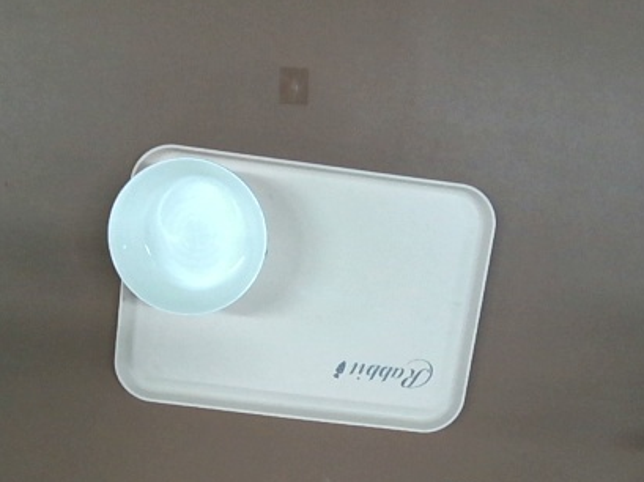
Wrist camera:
need width of the bowl located at (186, 222)
11.8 centimetres

Determine the distance from the bowl located at (186, 222) to the tray located at (351, 331).
16.9 centimetres

